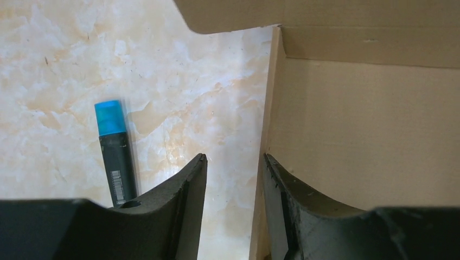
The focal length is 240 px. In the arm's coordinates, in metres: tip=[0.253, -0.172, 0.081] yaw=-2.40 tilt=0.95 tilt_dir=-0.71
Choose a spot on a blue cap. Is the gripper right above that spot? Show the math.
Blue cap: at (109, 112)
Going straight down, the gripper lands at: (246, 156)
Offset right in the picture: about -0.130 m
Offset up in the picture: about 0.042 m
Picture right, in the arm's axes = (cos(yaw), sin(yaw)) = (cos(-2.40), sin(-2.40)) = (-0.737, -0.675)
Picture up, in the arm's axes = (-sin(yaw), cos(yaw)) = (0.675, -0.737)
Move = offset right * picture right + offset up * picture up = -0.130 * (-0.737, -0.675) + 0.042 * (0.675, -0.737) = (0.124, 0.057) m
New position = tip + move = (0.253, -0.172) + (0.124, 0.057) = (0.377, -0.115) m
Length of the move = sqrt(0.124^2 + 0.057^2) = 0.136 m
Lined up (within 0.02 m)? 0.136 >= 0.02, so no
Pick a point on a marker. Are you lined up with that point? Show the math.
Marker: at (114, 140)
Going straight down, the gripper lands at: (246, 156)
Offset right in the picture: about -0.124 m
Offset up in the picture: about 0.014 m
Picture right, in the arm's axes = (cos(yaw), sin(yaw)) = (cos(-2.40), sin(-2.40)) = (-0.737, -0.675)
Picture up, in the arm's axes = (-sin(yaw), cos(yaw)) = (0.675, -0.737)
Move = offset right * picture right + offset up * picture up = -0.124 * (-0.737, -0.675) + 0.014 * (0.675, -0.737) = (0.101, 0.073) m
New position = tip + move = (0.253, -0.172) + (0.101, 0.073) = (0.354, -0.099) m
Length of the move = sqrt(0.101^2 + 0.073^2) = 0.125 m
Lined up (within 0.02 m)? 0.125 >= 0.02, so no
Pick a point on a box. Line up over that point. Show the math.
Box: at (361, 130)
Going straight down, the gripper lands at: (246, 156)
Offset right in the picture: about 0.098 m
Offset up in the picture: about 0.023 m
Picture right, in the arm's axes = (cos(yaw), sin(yaw)) = (cos(-2.40), sin(-2.40)) = (-0.737, -0.675)
Picture up, in the arm's axes = (-sin(yaw), cos(yaw)) = (0.675, -0.737)
Move = offset right * picture right + offset up * picture up = 0.098 * (-0.737, -0.675) + 0.023 * (0.675, -0.737) = (-0.057, -0.083) m
New position = tip + move = (0.253, -0.172) + (-0.057, -0.083) = (0.196, -0.255) m
Length of the move = sqrt((-0.057)^2 + (-0.083)^2) = 0.101 m
Lined up before moving (within 0.02 m)? 0.101 >= 0.02, so no
